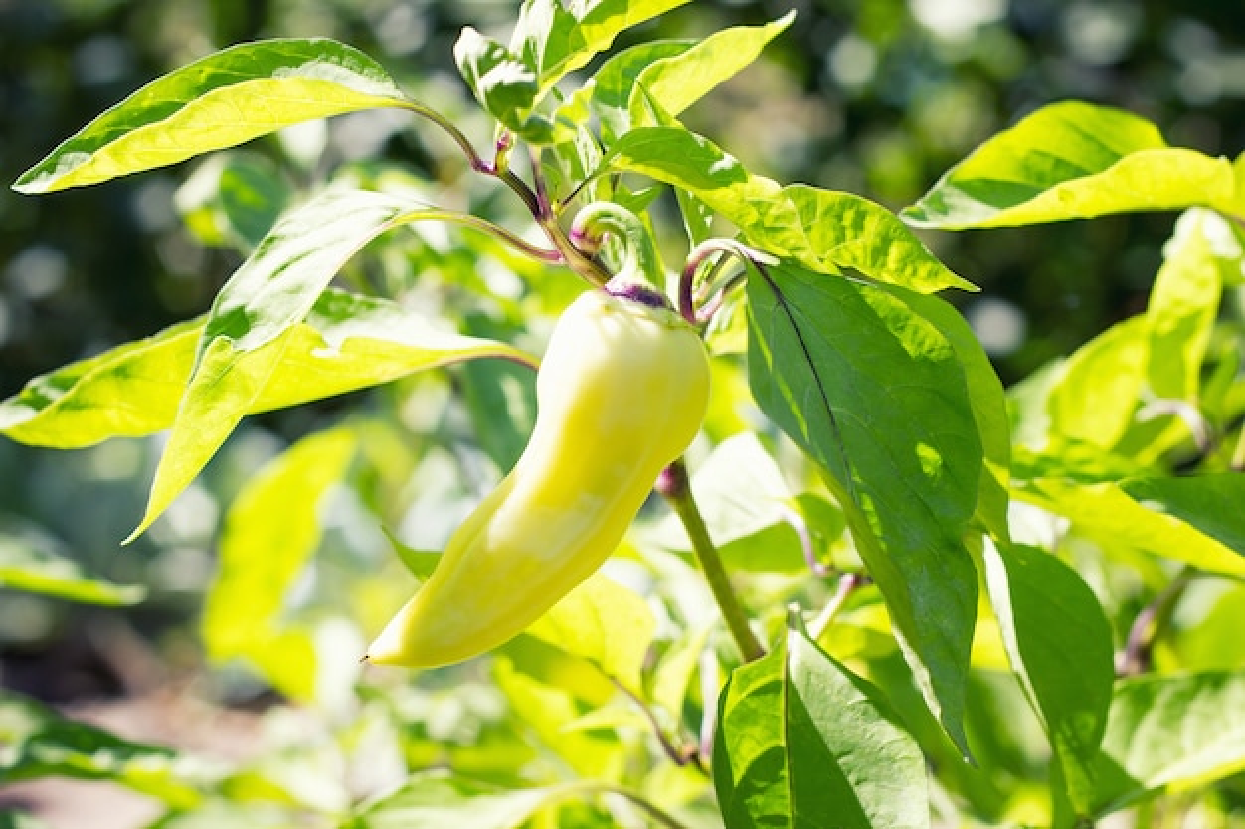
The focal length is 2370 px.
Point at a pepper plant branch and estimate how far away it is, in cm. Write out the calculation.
Pixel: (709, 559)
Opposite edges: (669, 466), (754, 659)
Size in pixels = √((754 - 669)² + (659 - 466)²) = 211 px
Actual size ≈ 5.4 cm
Distance = focal length × actual size / size in pixels = 2370 × 5.4 / 211 = 60.7 cm
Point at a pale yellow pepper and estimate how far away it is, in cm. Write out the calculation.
Pixel: (563, 478)
Opposite edges: (432, 664), (675, 315)
Size in pixels = √((675 - 432)² + (664 - 315)²) = 425 px
Actual size ≈ 9.7 cm
Distance = focal length × actual size / size in pixels = 2370 × 9.7 / 425 = 54.1 cm
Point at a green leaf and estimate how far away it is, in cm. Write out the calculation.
Pixel: (884, 450)
Opposite edges: (816, 275), (963, 748)
Size in pixels = √((963 - 816)² + (748 - 275)²) = 495 px
Actual size ≈ 11.3 cm
Distance = focal length × actual size / size in pixels = 2370 × 11.3 / 495 = 54.1 cm
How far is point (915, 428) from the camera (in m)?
0.540
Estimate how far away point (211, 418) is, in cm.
53.2
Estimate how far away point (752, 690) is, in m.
0.585
